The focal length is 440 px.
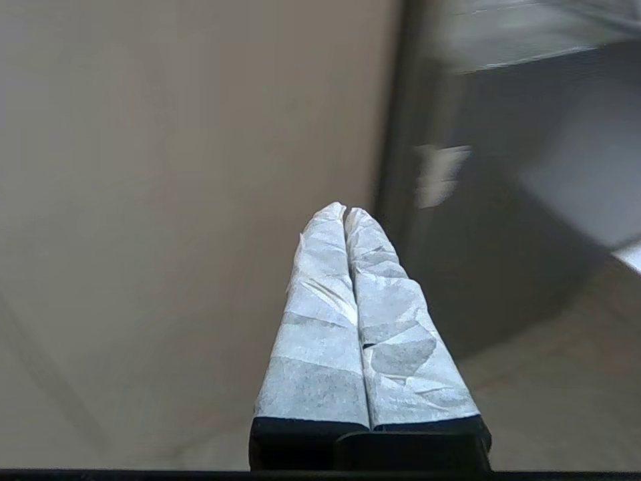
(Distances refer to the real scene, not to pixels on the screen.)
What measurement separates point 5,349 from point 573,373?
1214mm

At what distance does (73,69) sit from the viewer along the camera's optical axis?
0.38 meters

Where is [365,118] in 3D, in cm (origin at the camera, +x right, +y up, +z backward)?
(5.9, 16.5, -59.1)

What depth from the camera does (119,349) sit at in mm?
666

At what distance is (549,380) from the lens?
109.7 cm

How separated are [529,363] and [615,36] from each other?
819mm

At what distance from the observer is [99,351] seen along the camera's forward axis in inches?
25.59

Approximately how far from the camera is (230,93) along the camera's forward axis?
479 millimetres

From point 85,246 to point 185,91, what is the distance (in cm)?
22.8

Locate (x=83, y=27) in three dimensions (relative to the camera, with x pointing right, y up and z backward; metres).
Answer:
(-0.203, 0.182, -0.363)

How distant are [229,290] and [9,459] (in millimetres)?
498

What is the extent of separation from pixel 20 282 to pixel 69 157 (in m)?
0.19

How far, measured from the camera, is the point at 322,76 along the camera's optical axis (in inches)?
20.40

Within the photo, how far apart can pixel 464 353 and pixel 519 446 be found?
0.24 metres

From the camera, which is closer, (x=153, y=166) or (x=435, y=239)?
(x=153, y=166)

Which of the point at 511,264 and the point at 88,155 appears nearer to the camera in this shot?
the point at 88,155

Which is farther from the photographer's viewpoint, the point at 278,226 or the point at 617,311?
the point at 617,311

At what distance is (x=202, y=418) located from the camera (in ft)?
3.02

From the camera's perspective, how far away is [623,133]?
72.3 cm

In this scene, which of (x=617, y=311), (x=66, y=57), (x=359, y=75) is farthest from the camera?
(x=617, y=311)

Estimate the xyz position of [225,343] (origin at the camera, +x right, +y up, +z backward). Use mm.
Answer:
(-175, -186, -781)

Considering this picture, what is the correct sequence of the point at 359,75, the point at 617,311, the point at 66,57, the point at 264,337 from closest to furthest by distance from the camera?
the point at 66,57
the point at 359,75
the point at 264,337
the point at 617,311

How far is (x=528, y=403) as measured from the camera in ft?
3.46
